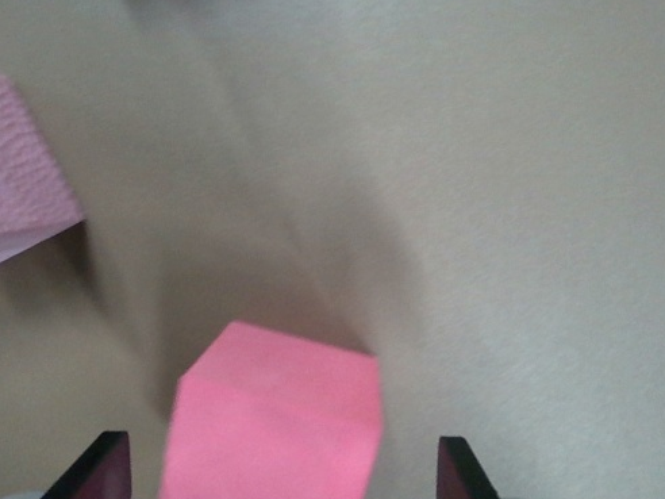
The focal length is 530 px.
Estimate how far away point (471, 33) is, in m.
0.182
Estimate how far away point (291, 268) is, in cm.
20.1
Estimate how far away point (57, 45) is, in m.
0.192
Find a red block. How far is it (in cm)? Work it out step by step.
Position in the image: (266, 463)
Edge pixels: (169, 433), (367, 483)
Span in the image = √((367 − 169)² + (483 − 433)²) = 204 px
Physical span ≈ 5.5 cm
Depth = focal length × physical span / span in the image = 530 × 5.5 / 204 = 14.3 cm
